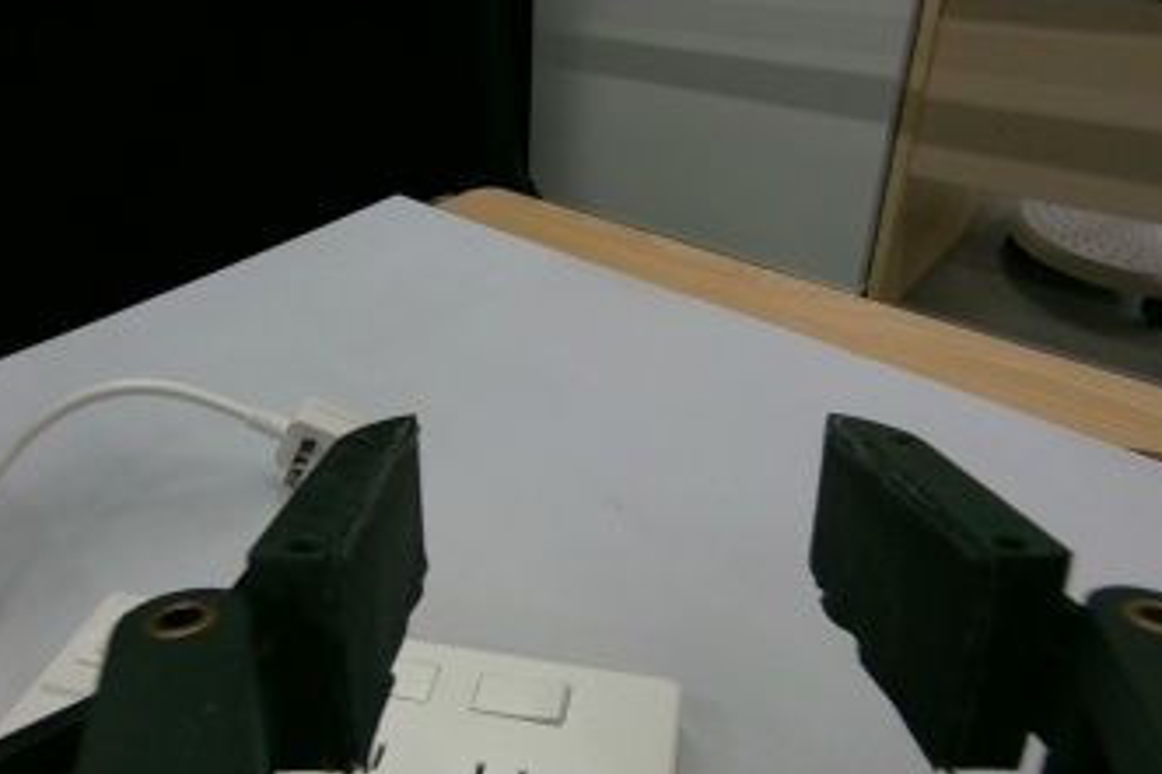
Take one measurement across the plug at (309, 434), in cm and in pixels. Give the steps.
Actual span ≈ 3.8 cm
Edges: (278, 464), (339, 406)
Span in the image = sqrt((339 - 278)^2 + (464 - 406)^2) = 84 px
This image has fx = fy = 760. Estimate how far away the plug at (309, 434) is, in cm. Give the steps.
Distance from the camera = focal length * actual span / span in the image = 760 * 3.8 / 84 = 34.4 cm
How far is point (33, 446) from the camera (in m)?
0.399
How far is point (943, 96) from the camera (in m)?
1.223
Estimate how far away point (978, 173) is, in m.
1.246
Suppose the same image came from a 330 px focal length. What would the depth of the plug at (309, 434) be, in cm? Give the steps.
Distance from the camera = focal length * actual span / span in the image = 330 * 3.8 / 84 = 14.9 cm
